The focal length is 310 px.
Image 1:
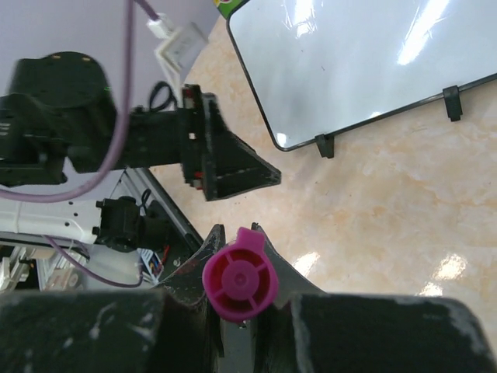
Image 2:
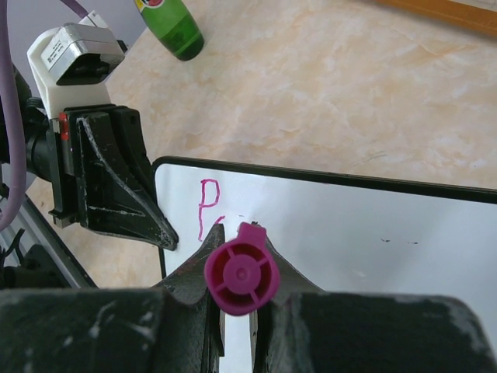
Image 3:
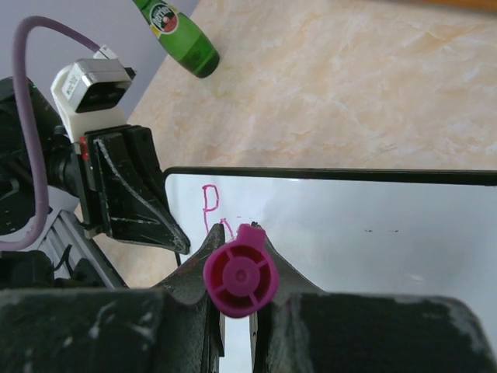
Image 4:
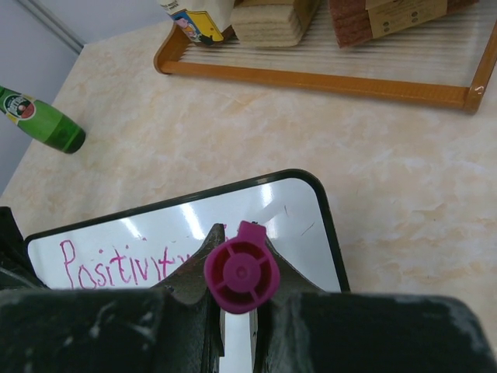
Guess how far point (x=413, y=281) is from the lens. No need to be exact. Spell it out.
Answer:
Twenty-seven centimetres.
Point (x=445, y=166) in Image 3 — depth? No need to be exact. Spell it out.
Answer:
Twenty-seven centimetres.
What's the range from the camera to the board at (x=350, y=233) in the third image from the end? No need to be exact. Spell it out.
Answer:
Seventeen centimetres.
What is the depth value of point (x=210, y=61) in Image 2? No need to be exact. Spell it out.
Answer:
Fifty centimetres.
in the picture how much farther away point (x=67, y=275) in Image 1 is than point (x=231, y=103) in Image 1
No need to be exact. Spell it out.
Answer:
Twenty-two centimetres.
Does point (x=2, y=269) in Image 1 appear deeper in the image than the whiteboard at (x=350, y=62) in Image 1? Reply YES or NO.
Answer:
YES.
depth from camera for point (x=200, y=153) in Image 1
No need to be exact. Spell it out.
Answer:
Twenty-nine centimetres.
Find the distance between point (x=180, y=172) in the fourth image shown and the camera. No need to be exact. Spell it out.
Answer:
Forty-five centimetres.
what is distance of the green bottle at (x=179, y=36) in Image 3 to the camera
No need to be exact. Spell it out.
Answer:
Forty-nine centimetres.
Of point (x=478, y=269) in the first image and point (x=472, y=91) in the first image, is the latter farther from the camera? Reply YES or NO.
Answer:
YES.
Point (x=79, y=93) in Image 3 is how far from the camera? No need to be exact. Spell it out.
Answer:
Twenty-four centimetres.
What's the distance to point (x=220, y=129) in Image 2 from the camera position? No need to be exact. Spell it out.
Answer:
Forty-three centimetres.
